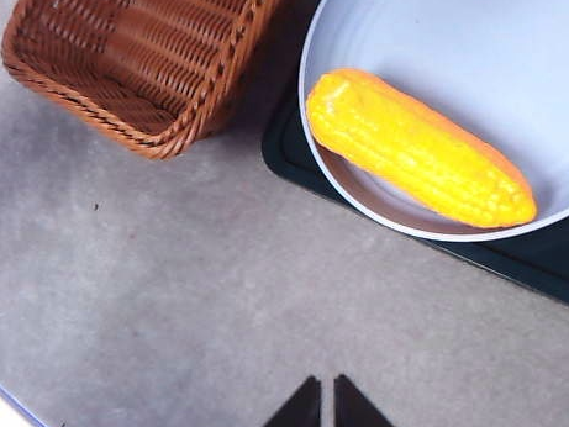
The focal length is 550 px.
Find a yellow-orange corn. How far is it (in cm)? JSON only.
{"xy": [370, 124], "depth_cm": 28.8}
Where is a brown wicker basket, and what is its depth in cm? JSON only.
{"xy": [140, 47], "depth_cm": 41.1}
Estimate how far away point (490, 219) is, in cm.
27.0
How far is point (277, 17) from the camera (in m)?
0.334
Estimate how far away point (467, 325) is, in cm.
29.8
